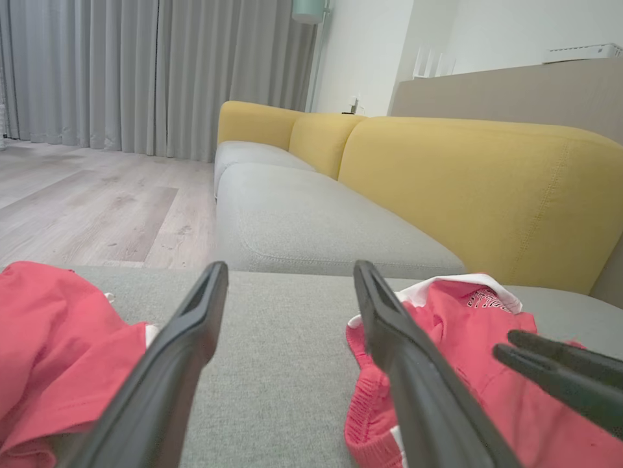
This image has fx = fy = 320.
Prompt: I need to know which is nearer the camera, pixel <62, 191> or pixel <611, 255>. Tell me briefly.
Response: Between pixel <62, 191> and pixel <611, 255>, the one closer to the camera is pixel <611, 255>.

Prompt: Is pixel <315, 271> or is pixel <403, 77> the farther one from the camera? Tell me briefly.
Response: Comparing pixel <403, 77> and pixel <315, 271>, the more distant object is pixel <403, 77>.

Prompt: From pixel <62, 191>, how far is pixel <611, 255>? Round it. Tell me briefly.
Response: The distance separating pixel <62, 191> and pixel <611, 255> is roughly 8 feet.

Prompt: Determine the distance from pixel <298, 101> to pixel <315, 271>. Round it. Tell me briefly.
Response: The straight-line distance between pixel <298, 101> and pixel <315, 271> is 11 feet.

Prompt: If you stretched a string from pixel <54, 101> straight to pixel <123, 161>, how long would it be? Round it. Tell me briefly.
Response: A straight line from pixel <54, 101> to pixel <123, 161> would be 3 feet long.

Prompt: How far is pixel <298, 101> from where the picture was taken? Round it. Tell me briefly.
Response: Looking through the camera, pixel <298, 101> is about 12 feet away.

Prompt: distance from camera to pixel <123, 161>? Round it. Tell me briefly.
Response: The distance from the camera to pixel <123, 161> is 9 feet.

